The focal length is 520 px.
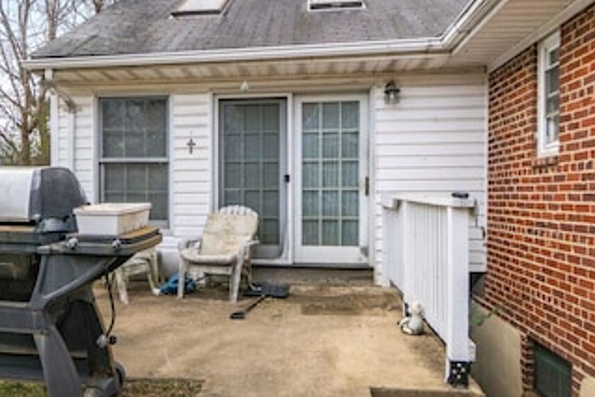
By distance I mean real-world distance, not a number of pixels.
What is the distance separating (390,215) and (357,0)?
2.83 meters

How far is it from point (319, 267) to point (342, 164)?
1108 mm

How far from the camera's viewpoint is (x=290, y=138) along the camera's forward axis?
557cm

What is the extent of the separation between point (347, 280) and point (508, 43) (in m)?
2.62

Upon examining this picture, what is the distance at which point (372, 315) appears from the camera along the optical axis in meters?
4.34

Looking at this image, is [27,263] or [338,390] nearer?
[27,263]

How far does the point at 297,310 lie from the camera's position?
4477mm

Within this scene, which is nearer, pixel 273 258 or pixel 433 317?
pixel 433 317

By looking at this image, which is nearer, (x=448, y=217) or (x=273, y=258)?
(x=448, y=217)

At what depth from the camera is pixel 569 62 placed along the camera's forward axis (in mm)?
3769

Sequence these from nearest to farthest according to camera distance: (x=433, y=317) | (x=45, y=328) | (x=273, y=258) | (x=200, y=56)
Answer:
(x=45, y=328) → (x=433, y=317) → (x=200, y=56) → (x=273, y=258)

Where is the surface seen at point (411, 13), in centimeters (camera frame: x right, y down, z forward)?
(122, -204, 580)

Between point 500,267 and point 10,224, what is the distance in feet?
13.8

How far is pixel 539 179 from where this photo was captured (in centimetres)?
428

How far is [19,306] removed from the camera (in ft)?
7.52

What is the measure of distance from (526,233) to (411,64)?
6.02ft

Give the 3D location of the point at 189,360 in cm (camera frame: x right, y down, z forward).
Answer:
(-68, 99, 328)

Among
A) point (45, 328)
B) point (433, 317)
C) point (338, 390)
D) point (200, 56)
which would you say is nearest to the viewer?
point (45, 328)

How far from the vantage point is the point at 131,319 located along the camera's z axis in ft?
13.5

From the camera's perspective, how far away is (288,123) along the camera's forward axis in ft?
18.3

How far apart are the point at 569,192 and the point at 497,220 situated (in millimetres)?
1376

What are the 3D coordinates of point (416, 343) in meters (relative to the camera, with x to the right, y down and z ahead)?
(0.76, 0.94, 3.67)

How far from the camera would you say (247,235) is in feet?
17.1
